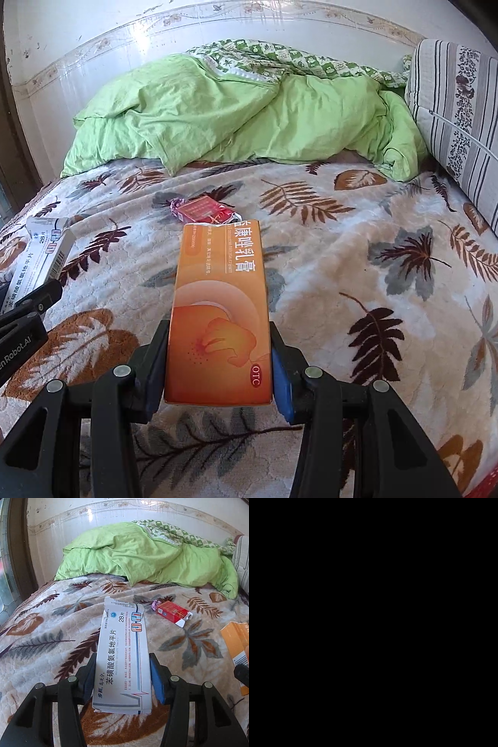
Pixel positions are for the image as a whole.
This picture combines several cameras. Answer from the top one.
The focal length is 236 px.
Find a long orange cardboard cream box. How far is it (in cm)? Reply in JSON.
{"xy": [220, 310], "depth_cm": 10.7}
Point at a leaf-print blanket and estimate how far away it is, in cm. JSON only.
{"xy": [354, 268], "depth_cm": 23.1}
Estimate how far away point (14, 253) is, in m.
0.35
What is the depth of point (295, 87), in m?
0.46
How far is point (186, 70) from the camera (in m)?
0.46
